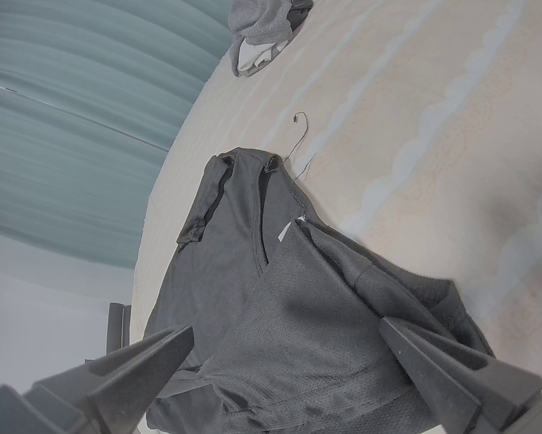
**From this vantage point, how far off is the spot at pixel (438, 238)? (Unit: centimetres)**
8 centimetres

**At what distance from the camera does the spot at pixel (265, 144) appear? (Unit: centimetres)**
23 centimetres

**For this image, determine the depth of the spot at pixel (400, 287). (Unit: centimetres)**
8 centimetres

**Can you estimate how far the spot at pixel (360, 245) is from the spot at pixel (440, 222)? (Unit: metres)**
0.04 metres

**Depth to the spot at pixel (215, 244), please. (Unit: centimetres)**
25 centimetres

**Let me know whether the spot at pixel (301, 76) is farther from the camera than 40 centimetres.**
No

